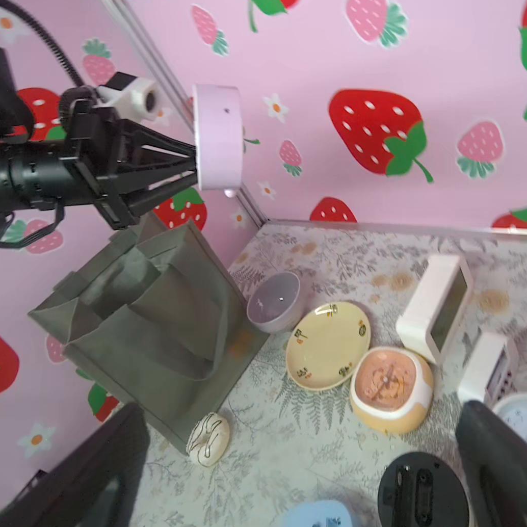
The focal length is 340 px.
Operator: Is 76 cm more than the distance from the fingertips to the alarm clock seen at [428, 323]?
Robot: yes
